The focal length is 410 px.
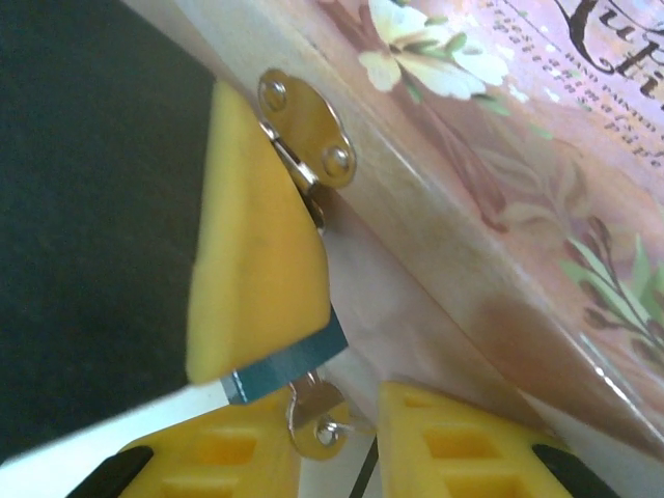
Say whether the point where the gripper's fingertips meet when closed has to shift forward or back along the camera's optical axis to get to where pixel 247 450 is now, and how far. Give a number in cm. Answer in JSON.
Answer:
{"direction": "back", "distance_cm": 2.1}

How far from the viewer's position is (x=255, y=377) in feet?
0.206

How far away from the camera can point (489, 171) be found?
2.42 inches

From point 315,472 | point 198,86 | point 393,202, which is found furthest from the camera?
point 315,472

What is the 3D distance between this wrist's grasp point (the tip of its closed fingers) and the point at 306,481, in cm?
5.6

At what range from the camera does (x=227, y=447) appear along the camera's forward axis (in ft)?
0.236

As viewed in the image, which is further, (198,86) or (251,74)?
(251,74)

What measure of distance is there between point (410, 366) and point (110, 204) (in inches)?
2.71

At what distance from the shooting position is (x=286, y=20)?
62mm

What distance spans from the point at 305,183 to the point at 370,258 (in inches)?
0.74

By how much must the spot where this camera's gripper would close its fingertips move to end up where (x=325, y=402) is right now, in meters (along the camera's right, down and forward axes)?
(-0.003, -0.008, -0.021)

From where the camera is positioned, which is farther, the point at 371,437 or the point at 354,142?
the point at 371,437

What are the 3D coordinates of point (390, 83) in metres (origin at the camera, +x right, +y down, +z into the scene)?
(0.009, -0.026, 0.063)

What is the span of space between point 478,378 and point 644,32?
0.310ft

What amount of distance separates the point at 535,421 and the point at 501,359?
14 mm

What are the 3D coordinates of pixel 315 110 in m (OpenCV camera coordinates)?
(-0.002, -0.022, 0.063)

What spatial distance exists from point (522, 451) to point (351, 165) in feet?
0.166

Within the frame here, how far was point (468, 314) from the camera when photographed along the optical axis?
0.064 meters

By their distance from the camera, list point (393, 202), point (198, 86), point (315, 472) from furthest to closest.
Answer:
point (315, 472) → point (393, 202) → point (198, 86)

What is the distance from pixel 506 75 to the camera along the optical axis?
7.4 centimetres

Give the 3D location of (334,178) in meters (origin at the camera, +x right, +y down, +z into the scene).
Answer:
(0.000, -0.012, 0.066)

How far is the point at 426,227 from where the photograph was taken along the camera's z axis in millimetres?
61

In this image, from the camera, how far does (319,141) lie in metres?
0.065

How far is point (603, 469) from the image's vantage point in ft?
0.199

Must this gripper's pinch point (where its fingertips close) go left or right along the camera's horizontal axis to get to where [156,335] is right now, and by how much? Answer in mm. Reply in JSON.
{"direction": "left", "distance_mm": 17}

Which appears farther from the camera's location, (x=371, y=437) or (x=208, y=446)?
(x=371, y=437)
